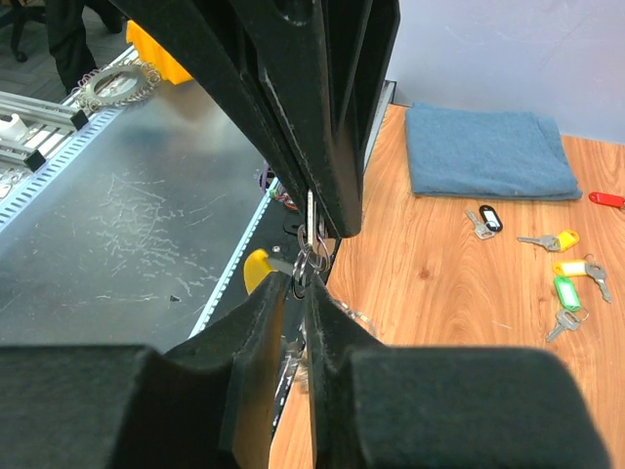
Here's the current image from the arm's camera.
Q: So how far away from us is the point at (346, 317) in this picture, in centimeters? Digits only.
A: 9.9
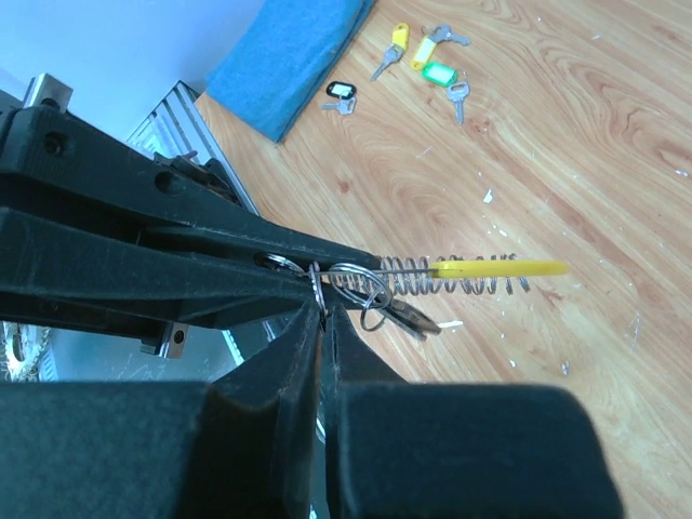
Q: So how far away from us is the point at (555, 304) in this picture, in centimeters? Digits only.
A: 38.1
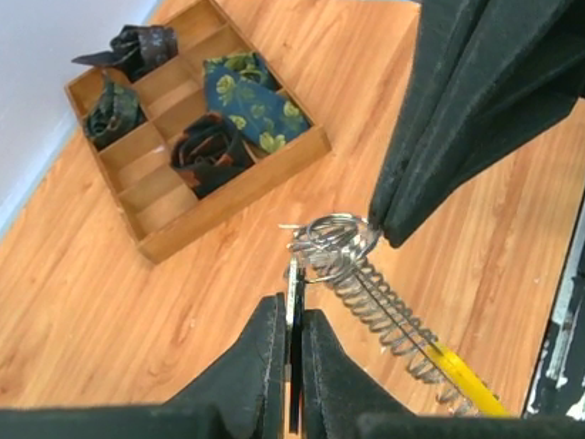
Q: So how far away from us is the point at (158, 46) in this picture, in centimeters? Digits only.
A: 78.3
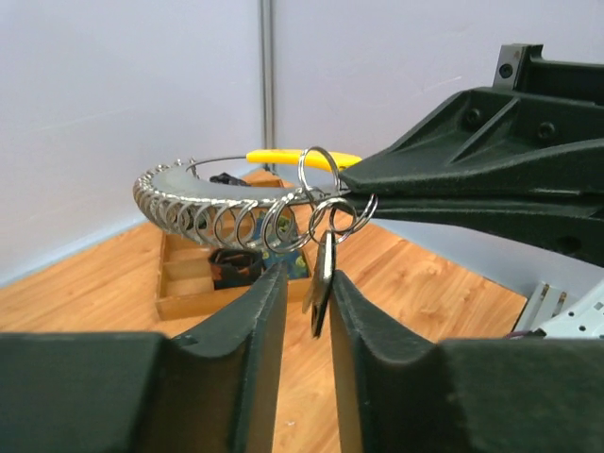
Q: So how far away from us is the point at (125, 13) in this picture, in centimeters? Digits only.
A: 63.9
